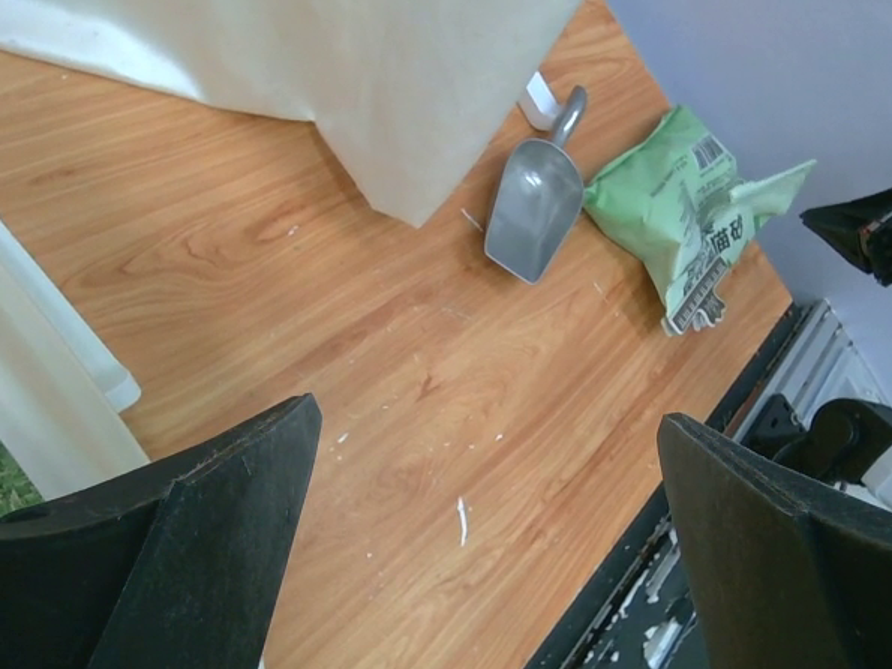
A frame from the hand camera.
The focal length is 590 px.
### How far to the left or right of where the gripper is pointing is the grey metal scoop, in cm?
Right by 3.5 cm

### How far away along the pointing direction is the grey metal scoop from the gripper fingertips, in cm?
34.0 cm

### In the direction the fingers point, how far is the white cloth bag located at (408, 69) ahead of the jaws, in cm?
24.3 cm

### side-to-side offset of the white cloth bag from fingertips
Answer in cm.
Left by 5.0 cm

